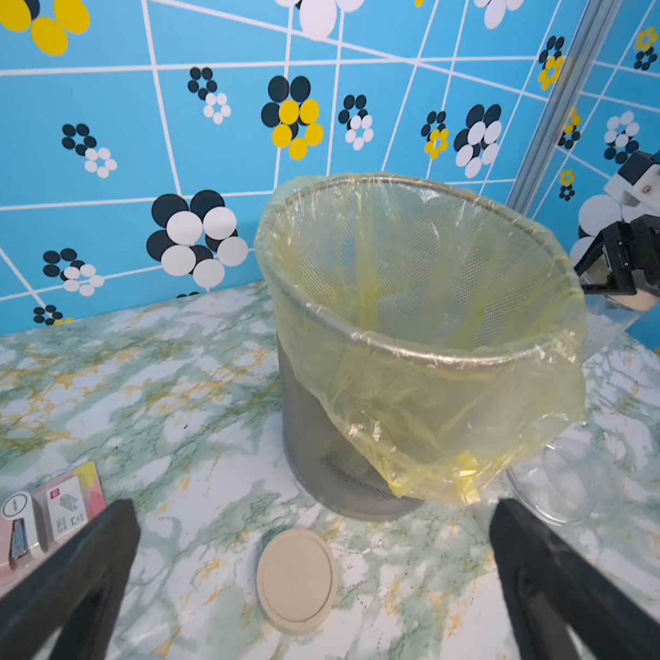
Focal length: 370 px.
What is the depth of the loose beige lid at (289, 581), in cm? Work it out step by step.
Physical size ~ 8.0 cm
Endpoints: (256, 581), (337, 581)
Size in the image = 337 - 256 = 81 px
Depth = focal length * physical size / size in the image = 370 * 8.0 / 81 = 36.5 cm
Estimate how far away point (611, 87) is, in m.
0.684
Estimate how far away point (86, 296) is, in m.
0.605
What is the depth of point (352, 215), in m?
0.421
